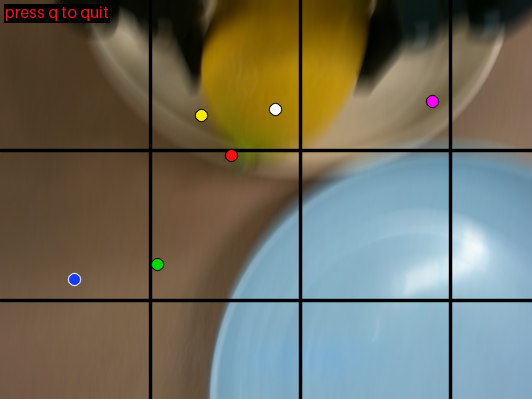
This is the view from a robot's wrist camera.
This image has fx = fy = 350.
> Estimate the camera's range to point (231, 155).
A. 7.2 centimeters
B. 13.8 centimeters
B. 13.8 centimeters
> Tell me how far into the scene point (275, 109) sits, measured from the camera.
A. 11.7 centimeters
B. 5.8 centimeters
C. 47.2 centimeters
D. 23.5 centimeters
A. 11.7 centimeters
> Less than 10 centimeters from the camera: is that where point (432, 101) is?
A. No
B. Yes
A. No
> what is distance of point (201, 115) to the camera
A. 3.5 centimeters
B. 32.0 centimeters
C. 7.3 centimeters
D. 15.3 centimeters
D. 15.3 centimeters
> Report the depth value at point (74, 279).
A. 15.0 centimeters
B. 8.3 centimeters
A. 15.0 centimeters
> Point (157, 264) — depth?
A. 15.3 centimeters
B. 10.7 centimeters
A. 15.3 centimeters
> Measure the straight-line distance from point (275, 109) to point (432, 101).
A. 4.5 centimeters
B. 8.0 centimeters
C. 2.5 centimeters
B. 8.0 centimeters
